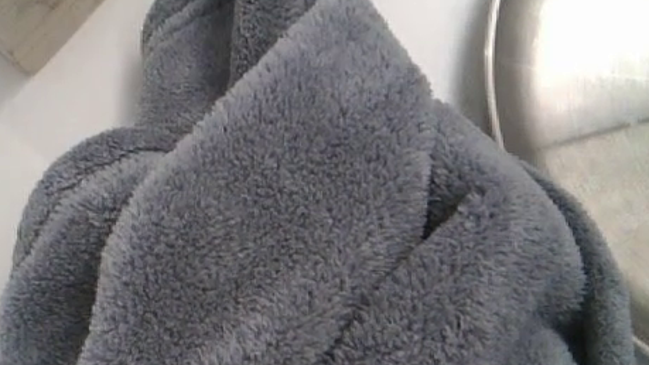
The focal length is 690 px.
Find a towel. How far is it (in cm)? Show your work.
Location: (301, 259)
Edges: (10, 272), (629, 329)
Size in the image = √((629 - 10)² + (329 - 272)²) = 622 px
Real size ≈ 19.7 cm
Depth = focal length · real size / size in the image = 690 · 19.7 / 622 = 21.9 cm
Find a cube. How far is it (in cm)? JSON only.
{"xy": [20, 10], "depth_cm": 26.0}
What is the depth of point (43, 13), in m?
0.267
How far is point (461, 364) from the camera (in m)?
0.189
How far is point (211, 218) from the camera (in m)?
0.199
